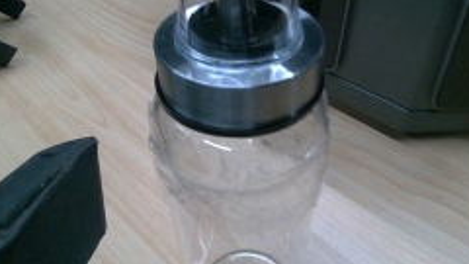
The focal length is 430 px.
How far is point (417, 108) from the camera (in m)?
0.293
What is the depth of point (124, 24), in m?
0.452
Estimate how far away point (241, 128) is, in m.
0.116
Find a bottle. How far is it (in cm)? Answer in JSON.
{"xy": [239, 137], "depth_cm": 11.8}
